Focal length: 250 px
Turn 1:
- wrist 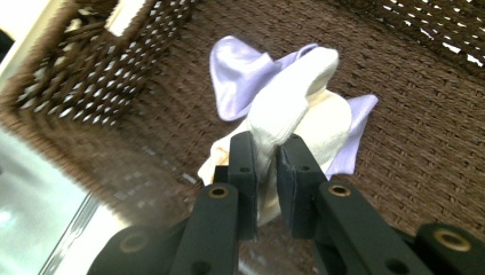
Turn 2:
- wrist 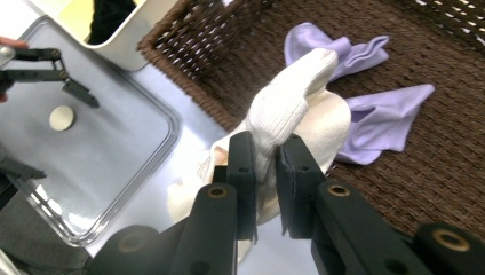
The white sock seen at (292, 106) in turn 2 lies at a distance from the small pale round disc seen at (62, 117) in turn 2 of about 35.2 cm.
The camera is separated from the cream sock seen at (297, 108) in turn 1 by 9.8 cm.
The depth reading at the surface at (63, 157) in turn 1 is 15.1 cm.
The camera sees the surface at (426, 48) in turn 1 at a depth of 24.5 cm.
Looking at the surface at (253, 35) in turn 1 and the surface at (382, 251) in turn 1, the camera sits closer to the surface at (382, 251) in turn 1.
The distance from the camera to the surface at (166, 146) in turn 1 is 26.1 cm.
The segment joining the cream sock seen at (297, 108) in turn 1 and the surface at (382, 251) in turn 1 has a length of 6.0 cm.
